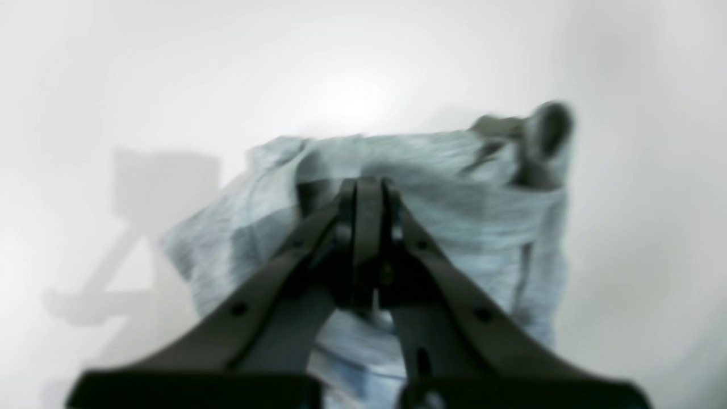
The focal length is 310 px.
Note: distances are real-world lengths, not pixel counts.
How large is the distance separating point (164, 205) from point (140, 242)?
0.083 ft

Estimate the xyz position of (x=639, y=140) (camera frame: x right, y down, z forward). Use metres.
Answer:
(0.224, -0.056, 0.254)

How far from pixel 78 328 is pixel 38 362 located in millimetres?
30

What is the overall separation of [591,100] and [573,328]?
19.4 centimetres

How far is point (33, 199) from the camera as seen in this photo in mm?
157

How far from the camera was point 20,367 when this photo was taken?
170 mm

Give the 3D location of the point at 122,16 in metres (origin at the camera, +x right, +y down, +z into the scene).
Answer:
(-0.124, -0.096, 0.152)

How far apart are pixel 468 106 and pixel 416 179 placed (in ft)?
0.255

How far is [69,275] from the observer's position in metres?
0.168

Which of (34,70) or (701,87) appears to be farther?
(701,87)

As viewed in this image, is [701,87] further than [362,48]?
Yes

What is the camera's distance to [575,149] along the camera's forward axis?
238 millimetres

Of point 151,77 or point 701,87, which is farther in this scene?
point 701,87

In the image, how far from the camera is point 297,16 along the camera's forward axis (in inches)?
6.78

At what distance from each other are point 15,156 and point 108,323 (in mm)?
101

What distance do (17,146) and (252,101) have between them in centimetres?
11.7

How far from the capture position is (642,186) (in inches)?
10.39

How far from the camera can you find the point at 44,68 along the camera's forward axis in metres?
0.148

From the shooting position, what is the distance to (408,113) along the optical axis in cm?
20.0

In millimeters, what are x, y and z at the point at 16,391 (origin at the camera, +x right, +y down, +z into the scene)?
(-203, 106, 171)

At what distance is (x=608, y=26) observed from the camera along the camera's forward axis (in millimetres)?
226
